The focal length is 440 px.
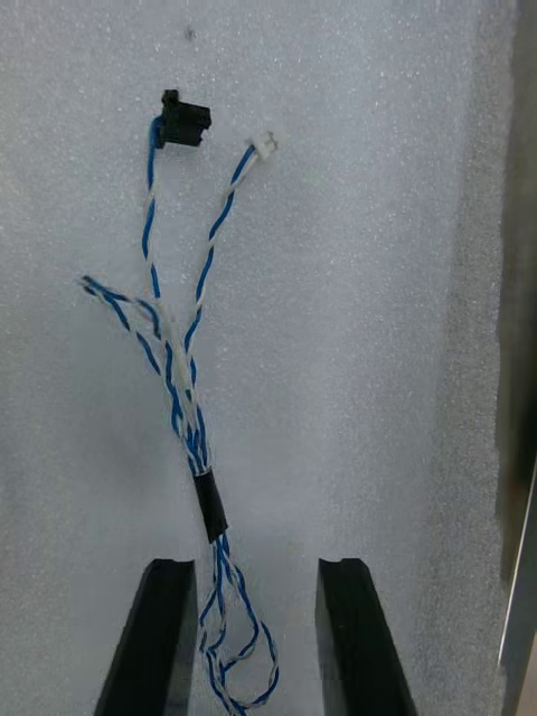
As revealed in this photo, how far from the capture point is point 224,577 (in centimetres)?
13.2

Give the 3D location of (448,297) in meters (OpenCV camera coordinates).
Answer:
(0.052, -0.017, 0.122)

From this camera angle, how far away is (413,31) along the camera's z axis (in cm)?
10.1

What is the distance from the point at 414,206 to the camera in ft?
0.370

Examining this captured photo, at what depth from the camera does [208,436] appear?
0.119 meters

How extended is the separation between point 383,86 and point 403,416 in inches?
3.39

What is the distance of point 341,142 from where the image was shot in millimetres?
105

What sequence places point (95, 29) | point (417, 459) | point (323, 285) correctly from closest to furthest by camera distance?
point (95, 29)
point (323, 285)
point (417, 459)

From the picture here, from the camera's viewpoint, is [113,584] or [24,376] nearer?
[24,376]

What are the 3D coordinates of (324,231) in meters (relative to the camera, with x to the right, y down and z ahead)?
(0.016, -0.032, 0.110)

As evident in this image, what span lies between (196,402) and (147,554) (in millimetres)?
48

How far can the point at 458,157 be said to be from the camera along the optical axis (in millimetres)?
111

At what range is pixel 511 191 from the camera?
0.366ft

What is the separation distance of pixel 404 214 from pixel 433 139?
0.062 ft

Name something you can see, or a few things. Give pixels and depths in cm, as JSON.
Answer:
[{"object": "small white connector", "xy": [265, 142], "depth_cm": 10.2}, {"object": "black sleeve", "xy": [212, 505], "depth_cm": 12.3}, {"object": "black connector", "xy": [181, 119], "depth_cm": 9.3}]

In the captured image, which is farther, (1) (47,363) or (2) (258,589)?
(2) (258,589)

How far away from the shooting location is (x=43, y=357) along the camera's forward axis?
10.5 cm

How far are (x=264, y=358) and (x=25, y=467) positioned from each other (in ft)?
0.221
